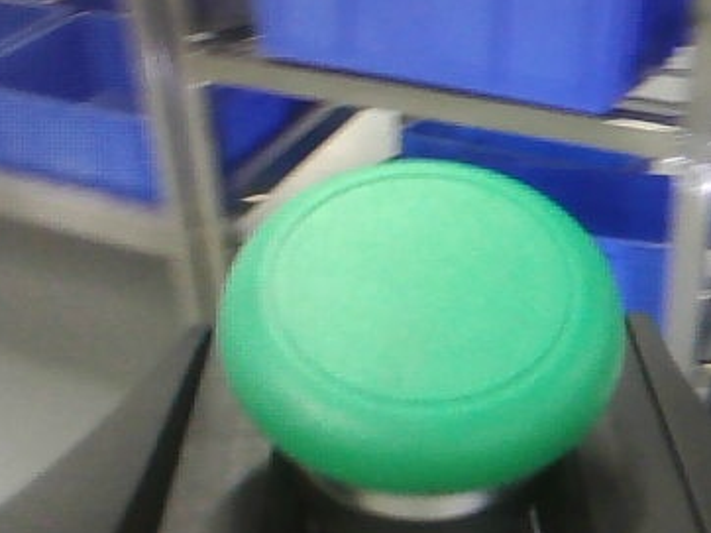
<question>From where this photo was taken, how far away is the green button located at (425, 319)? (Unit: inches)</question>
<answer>3.5 in</answer>
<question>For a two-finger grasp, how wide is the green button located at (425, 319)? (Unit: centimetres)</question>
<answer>3.7 cm</answer>
